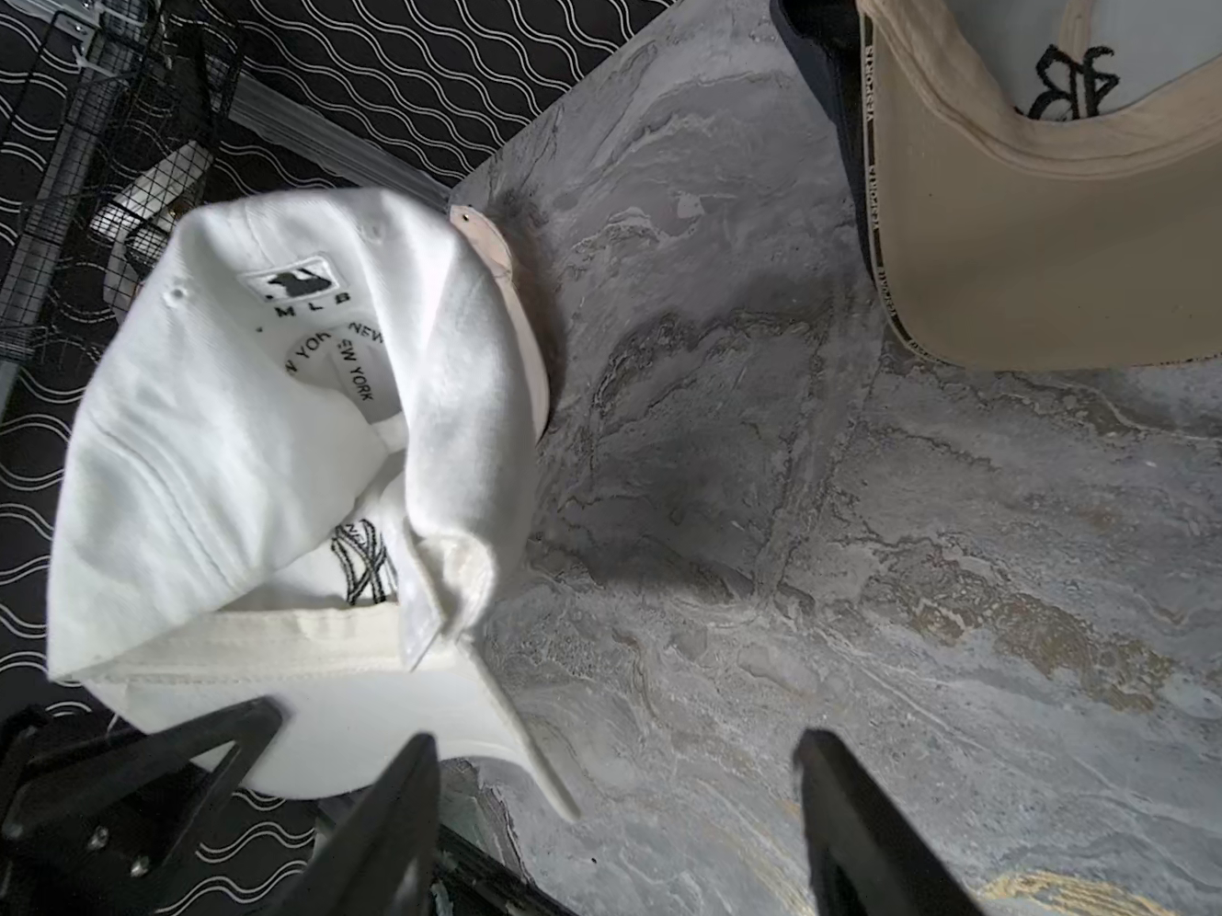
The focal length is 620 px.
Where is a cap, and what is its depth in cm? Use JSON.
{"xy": [276, 450], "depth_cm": 21.6}
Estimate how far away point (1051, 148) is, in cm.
24.6
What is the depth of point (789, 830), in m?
0.329
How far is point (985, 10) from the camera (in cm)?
24.9
